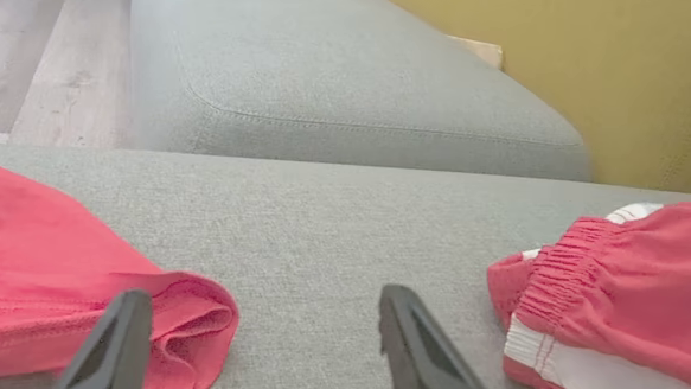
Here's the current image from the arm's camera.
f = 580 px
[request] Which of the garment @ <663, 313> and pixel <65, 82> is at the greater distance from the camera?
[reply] pixel <65, 82>
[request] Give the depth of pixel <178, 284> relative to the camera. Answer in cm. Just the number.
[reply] 21.6
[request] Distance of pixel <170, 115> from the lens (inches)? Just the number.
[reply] 26.1
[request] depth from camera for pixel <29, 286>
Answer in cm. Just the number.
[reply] 20.2
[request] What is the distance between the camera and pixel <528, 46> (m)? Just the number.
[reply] 1.038
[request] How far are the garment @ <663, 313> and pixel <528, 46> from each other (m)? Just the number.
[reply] 0.876
